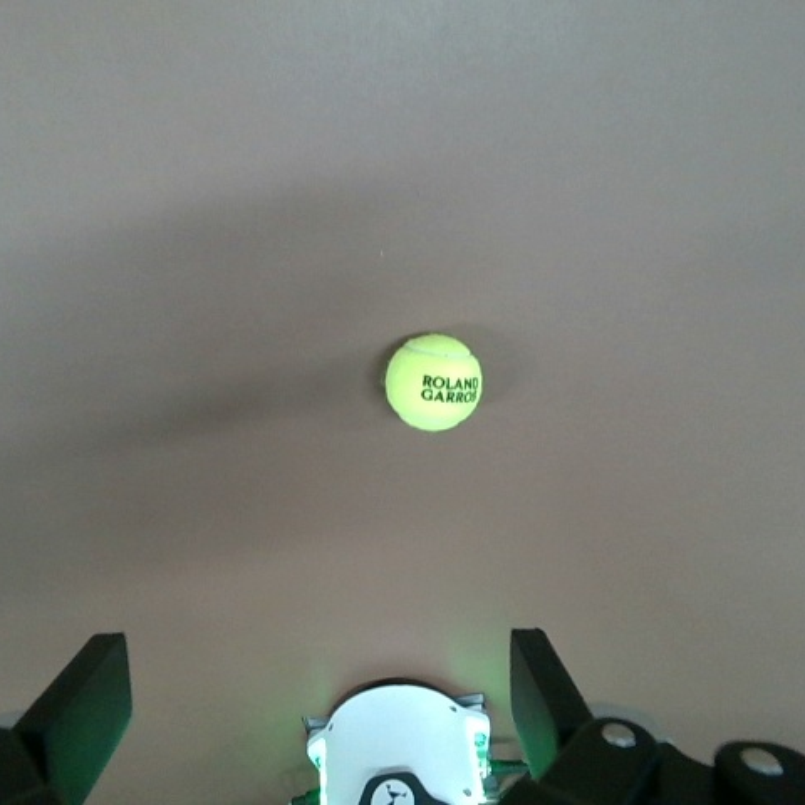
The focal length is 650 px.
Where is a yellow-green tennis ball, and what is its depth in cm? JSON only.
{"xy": [431, 376], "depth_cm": 43.5}
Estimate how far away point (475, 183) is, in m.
0.43
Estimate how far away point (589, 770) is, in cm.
9.6
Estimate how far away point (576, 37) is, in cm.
39.6
